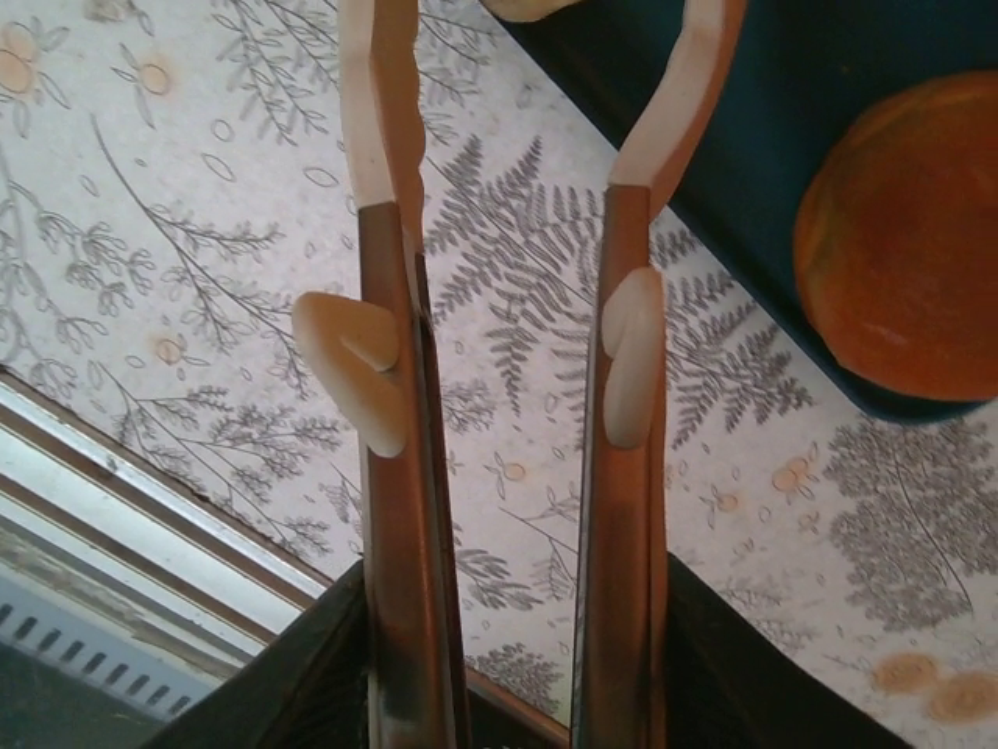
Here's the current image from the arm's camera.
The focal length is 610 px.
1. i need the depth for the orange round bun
I'd estimate 15.3 cm.
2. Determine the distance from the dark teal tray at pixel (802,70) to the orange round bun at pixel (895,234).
It comes to 5.6 cm.
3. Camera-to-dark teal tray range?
It's 17.2 cm away.
